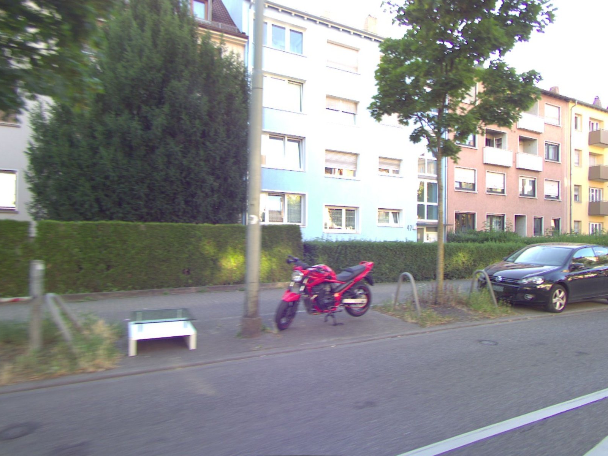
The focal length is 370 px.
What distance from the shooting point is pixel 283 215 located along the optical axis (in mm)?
18649

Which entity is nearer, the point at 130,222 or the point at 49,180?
the point at 130,222

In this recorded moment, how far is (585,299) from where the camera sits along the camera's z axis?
9480 millimetres

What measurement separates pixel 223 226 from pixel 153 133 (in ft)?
10.5

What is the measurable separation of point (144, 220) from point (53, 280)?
2295mm

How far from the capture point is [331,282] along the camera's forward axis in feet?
20.9

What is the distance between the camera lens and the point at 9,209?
44.2ft

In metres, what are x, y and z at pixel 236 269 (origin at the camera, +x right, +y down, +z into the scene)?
(-1.83, 1.09, 10.15)

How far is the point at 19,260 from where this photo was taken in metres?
7.97

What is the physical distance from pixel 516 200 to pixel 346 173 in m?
14.6

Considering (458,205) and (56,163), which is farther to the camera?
(458,205)

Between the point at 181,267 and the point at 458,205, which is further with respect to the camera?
the point at 458,205

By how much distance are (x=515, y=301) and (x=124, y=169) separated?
34.3ft

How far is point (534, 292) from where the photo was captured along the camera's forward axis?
8269 millimetres

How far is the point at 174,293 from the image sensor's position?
29.0 ft

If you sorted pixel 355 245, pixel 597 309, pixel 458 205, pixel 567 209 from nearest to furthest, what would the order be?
pixel 597 309 → pixel 355 245 → pixel 458 205 → pixel 567 209

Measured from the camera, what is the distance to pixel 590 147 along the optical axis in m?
31.4

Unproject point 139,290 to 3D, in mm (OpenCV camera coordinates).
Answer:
(-3920, 1440, 8877)

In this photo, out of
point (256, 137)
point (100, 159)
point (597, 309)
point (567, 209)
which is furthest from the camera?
point (567, 209)

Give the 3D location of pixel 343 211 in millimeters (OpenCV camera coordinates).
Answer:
(2108, -838, 20313)

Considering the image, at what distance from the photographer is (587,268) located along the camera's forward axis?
8.78 m

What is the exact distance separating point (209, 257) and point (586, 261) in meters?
9.45

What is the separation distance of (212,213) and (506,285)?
327 inches
